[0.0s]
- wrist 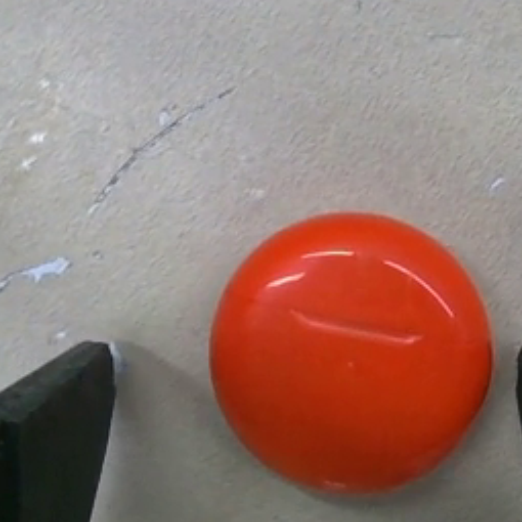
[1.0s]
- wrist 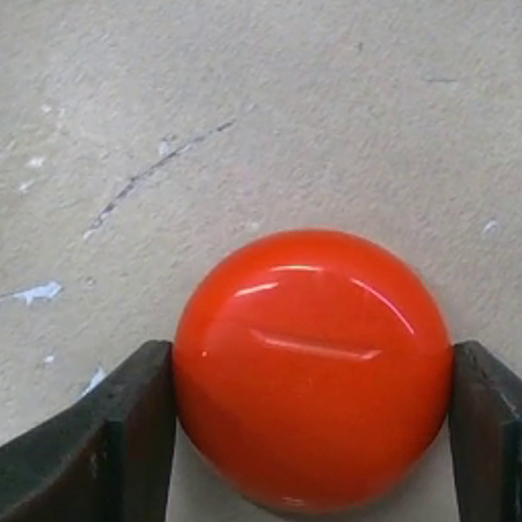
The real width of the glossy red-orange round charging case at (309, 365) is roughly 46mm.
